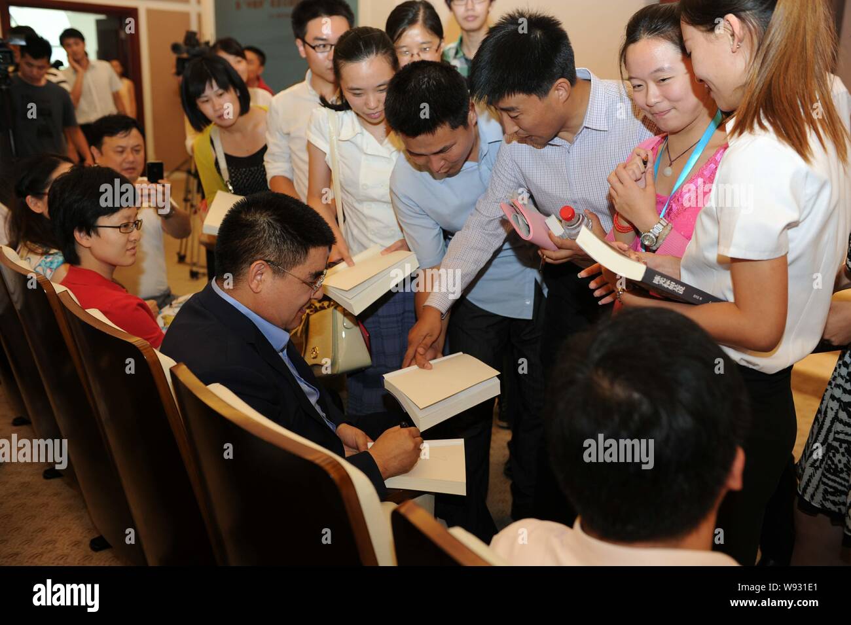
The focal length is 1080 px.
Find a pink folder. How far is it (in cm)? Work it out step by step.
Pixel: (528, 224)
Edge pixels: (502, 202), (556, 249)
Apparent size = √((556 - 502)² + (249 - 202)²) = 72 px
Real size ≈ 18.2 cm
Distance = focal length × real size / apparent size = 1080 × 18.2 / 72 = 273.0 cm
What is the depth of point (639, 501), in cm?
170.9
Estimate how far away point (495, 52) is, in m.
2.757
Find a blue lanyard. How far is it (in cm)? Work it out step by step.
Pixel: (690, 159)
Edge pixels: (658, 216), (720, 110)
Apparent size = √((720 - 658)² + (216 - 110)²) = 123 px
Real size ≈ 27.9 cm
Distance = focal length × real size / apparent size = 1080 × 27.9 / 123 = 245.0 cm
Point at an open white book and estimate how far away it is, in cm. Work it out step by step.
Pixel: (639, 270)
Edge pixels: (576, 238), (719, 301)
Apparent size = √((719 - 576)² + (301 - 238)²) = 156 px
Real size ≈ 31.7 cm
Distance = focal length × real size / apparent size = 1080 × 31.7 / 156 = 219.5 cm
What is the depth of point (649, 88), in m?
2.502
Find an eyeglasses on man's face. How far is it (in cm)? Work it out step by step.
Pixel: (304, 281)
Edge pixels: (262, 259), (322, 283)
Apparent size = √((322 - 262)² + (283 - 259)²) = 65 px
Real size ≈ 15.8 cm
Distance = focal length × real size / apparent size = 1080 × 15.8 / 65 = 262.5 cm
